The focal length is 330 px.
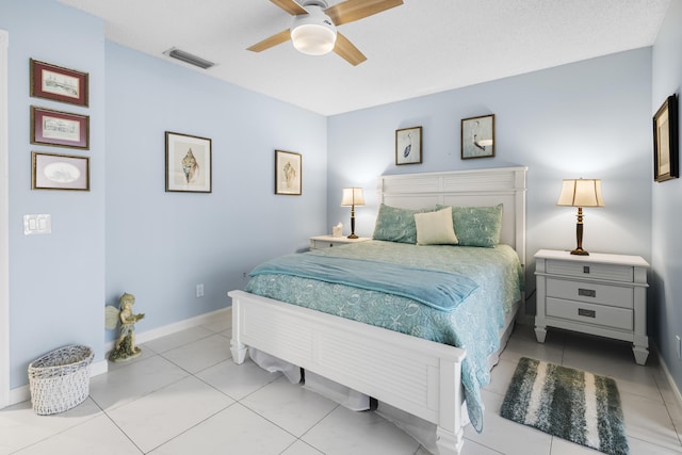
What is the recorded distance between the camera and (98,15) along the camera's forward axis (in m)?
2.24

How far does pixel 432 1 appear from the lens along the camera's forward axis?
6.88ft

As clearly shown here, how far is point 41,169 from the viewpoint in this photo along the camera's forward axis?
2.02 m

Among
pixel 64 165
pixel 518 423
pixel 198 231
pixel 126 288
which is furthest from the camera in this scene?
pixel 198 231

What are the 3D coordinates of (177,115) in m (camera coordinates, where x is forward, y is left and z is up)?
(3.03, 1.51, 1.03)

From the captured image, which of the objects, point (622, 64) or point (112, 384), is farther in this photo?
point (622, 64)

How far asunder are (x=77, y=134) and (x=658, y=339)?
174 inches

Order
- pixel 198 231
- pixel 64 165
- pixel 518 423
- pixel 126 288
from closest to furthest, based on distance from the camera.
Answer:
pixel 518 423 → pixel 64 165 → pixel 126 288 → pixel 198 231

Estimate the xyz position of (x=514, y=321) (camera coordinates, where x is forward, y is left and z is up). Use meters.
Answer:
(3.21, -1.69, -0.92)

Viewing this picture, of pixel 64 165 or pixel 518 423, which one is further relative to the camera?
pixel 64 165

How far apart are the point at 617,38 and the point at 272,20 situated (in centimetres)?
267

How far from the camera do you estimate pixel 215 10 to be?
220 cm

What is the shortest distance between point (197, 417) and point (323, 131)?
3878 mm

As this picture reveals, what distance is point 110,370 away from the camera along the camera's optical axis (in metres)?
2.37

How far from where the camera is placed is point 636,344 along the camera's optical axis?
8.01ft

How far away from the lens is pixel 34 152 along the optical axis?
6.53 ft

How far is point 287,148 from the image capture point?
419cm

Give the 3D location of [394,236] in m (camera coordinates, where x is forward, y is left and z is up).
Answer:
(3.56, -0.58, -0.09)

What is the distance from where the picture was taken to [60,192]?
2105mm

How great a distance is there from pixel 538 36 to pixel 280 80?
2.32 metres

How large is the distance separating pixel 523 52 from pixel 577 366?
255cm

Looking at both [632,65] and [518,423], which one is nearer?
[518,423]

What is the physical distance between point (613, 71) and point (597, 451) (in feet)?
9.77
